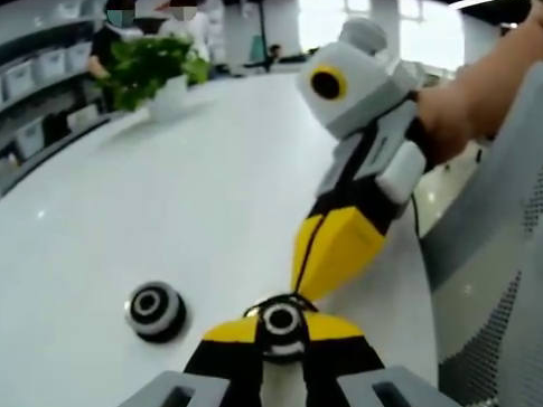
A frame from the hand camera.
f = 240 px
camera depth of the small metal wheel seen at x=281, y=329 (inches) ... 4.5
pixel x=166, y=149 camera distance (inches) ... 16.8
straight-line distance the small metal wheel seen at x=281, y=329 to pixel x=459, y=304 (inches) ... 47.6
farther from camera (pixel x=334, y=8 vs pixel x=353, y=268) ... pixel x=334, y=8
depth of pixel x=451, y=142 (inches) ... 5.7
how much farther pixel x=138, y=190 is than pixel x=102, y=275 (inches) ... 4.9
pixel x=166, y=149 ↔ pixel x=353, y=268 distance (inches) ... 16.9
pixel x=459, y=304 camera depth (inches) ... 31.5
